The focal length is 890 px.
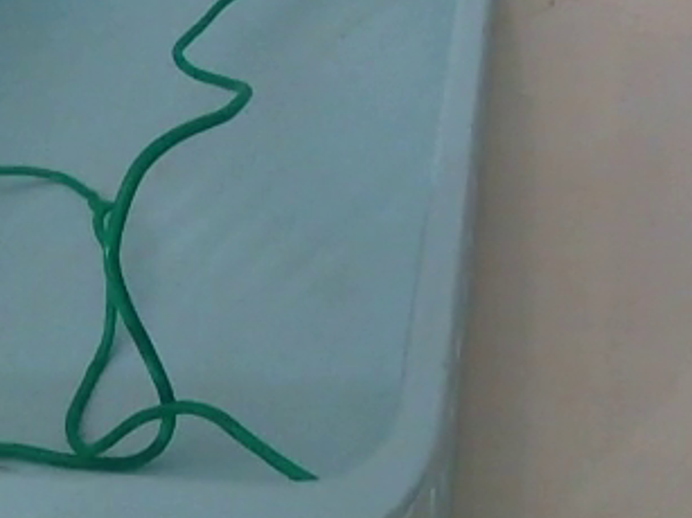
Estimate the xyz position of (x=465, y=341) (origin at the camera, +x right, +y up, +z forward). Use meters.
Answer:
(0.028, -0.019, 0.208)

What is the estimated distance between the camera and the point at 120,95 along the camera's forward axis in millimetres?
293

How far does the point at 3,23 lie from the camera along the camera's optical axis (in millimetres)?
334

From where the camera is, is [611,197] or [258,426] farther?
[611,197]

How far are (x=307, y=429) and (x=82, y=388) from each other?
0.191 ft

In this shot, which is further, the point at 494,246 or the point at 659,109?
the point at 659,109

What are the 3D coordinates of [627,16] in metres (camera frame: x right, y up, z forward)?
(0.091, 0.078, 0.280)

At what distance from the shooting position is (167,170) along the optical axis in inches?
10.43

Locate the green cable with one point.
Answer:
[113, 266]

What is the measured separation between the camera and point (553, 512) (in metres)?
0.176

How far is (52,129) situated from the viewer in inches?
11.32

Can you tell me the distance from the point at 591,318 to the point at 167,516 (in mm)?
133

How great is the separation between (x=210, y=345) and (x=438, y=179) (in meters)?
0.107

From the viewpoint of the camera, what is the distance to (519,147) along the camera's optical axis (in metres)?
0.248

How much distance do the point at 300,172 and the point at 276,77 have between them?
1.84 inches

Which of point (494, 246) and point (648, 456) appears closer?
point (648, 456)

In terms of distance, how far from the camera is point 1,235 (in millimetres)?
259

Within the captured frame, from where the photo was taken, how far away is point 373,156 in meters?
0.252

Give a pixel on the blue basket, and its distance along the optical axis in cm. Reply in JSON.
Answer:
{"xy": [456, 188], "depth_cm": 12.5}
